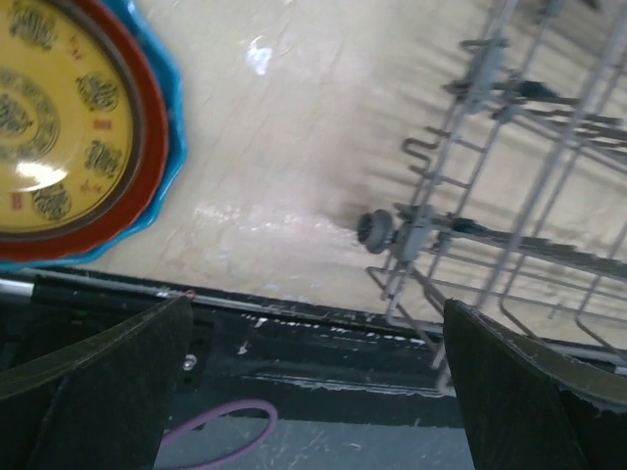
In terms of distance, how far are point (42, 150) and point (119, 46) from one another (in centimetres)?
8.0

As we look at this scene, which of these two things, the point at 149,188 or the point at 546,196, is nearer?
the point at 149,188

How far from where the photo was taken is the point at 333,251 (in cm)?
36.4

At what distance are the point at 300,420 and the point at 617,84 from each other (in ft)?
1.43

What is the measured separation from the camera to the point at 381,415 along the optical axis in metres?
0.45

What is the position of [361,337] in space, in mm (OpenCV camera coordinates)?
(48, 99, 408)

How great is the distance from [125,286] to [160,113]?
142mm

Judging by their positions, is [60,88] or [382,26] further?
[382,26]

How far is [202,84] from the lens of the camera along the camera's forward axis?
0.936 feet

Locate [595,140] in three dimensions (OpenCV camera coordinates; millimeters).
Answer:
(268, -90, 385)

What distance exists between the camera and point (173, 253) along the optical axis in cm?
32.8

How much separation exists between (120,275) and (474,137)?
30.6cm

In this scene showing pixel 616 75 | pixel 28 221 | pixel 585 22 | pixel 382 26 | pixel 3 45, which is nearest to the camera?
pixel 3 45

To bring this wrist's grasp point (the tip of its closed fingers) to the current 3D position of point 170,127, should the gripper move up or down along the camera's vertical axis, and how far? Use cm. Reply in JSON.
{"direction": "up", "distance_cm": 9.2}

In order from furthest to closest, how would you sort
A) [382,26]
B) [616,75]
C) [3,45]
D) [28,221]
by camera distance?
[616,75] → [382,26] → [28,221] → [3,45]

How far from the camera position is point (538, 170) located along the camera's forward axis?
38.3 centimetres

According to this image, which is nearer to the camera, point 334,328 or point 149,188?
point 149,188

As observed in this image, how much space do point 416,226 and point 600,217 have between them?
28.2 centimetres

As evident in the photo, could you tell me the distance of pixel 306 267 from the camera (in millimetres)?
363

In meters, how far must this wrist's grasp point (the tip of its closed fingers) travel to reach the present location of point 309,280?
0.22

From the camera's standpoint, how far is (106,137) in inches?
10.60

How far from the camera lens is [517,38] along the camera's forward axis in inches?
12.79

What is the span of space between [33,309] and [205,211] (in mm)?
141

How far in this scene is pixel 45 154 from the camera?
265mm

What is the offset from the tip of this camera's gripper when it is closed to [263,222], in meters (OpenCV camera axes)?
(-0.040, -0.035, 0.188)

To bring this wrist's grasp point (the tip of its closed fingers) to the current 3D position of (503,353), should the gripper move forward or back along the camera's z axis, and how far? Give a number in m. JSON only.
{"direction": "back", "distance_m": 0.056}

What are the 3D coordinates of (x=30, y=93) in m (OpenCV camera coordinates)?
(-0.163, -0.082, 0.251)
